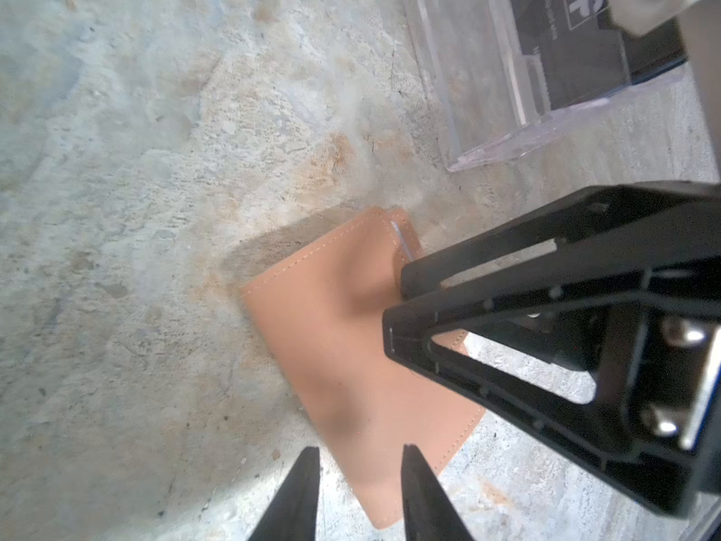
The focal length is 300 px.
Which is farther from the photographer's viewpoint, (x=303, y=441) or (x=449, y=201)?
(x=449, y=201)

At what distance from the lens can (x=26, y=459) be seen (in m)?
0.090

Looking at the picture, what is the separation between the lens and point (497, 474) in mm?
161

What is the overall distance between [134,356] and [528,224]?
0.451 feet

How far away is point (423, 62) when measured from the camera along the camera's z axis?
0.518ft

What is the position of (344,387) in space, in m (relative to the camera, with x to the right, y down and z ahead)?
(-0.006, 0.045, 0.122)

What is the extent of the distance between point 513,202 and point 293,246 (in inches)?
5.16

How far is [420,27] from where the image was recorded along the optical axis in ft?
0.519

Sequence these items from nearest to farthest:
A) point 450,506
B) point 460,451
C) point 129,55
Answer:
point 450,506, point 129,55, point 460,451

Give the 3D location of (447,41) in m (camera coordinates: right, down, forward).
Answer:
(0.046, -0.112, 0.164)

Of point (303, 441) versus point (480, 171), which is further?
point (480, 171)

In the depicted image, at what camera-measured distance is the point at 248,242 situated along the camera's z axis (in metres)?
0.119

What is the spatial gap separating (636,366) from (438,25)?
17.0cm

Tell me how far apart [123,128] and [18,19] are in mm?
38

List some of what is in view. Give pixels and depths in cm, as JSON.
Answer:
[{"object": "card holder", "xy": [331, 357], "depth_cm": 12.1}]

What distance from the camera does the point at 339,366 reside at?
12.1cm

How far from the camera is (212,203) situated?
0.116 m

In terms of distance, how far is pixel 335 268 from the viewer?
0.408 ft
